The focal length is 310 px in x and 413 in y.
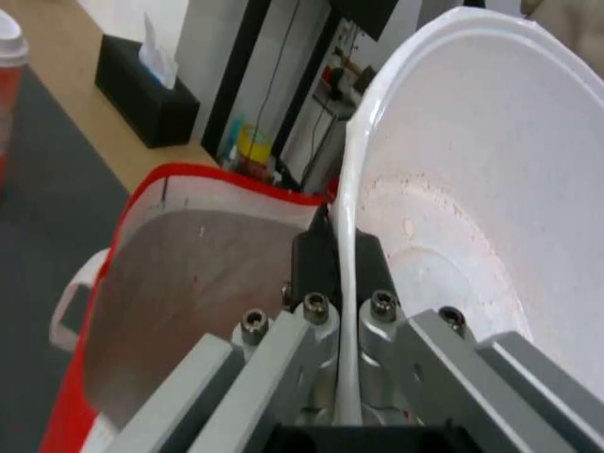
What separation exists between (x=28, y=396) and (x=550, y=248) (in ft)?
1.686

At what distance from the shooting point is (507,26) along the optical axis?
15.8 cm

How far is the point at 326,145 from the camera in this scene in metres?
1.880

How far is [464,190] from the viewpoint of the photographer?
0.208 m

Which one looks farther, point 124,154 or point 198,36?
point 198,36

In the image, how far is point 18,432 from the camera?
326mm

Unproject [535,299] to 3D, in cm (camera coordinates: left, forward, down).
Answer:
(-15.8, 20.5, 3.8)

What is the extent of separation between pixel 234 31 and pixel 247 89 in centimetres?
20.3

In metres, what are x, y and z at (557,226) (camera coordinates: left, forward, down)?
(-0.165, 0.196, 0.000)

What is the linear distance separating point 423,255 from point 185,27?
2.702ft

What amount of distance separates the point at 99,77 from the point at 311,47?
840 millimetres

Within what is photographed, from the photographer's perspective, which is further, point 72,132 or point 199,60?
point 199,60

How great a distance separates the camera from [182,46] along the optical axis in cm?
82.2

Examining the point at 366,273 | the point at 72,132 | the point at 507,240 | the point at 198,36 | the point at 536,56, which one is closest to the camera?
the point at 366,273

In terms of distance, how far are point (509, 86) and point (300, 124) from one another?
1547 mm

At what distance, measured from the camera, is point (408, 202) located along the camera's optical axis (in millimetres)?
199

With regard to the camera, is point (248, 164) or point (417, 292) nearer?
point (417, 292)

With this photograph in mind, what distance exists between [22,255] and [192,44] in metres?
0.586

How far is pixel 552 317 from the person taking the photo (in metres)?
0.200

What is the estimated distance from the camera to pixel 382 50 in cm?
241.6

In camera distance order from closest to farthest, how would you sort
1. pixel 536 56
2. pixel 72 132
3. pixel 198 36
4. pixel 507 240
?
pixel 536 56 → pixel 507 240 → pixel 72 132 → pixel 198 36

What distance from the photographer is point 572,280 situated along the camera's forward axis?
193 mm

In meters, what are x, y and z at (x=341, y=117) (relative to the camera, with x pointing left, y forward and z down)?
(-0.238, 1.822, -0.483)
